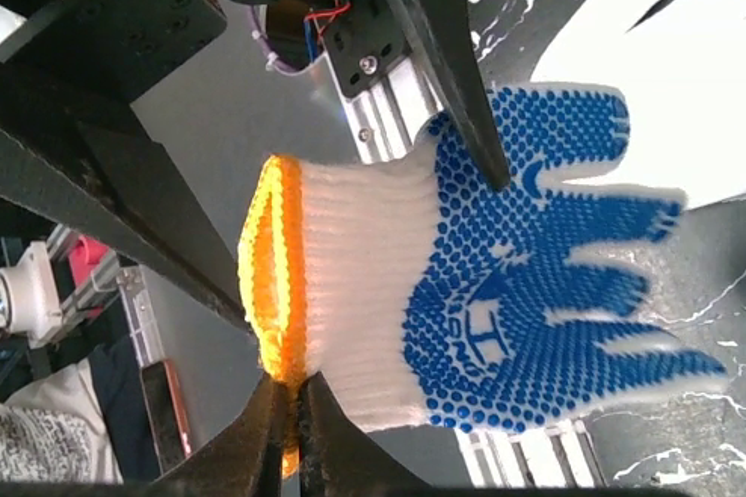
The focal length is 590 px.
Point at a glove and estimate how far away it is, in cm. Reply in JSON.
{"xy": [450, 302], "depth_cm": 15.8}
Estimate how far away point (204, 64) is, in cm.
61.9
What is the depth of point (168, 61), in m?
0.17
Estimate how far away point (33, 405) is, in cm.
106.7
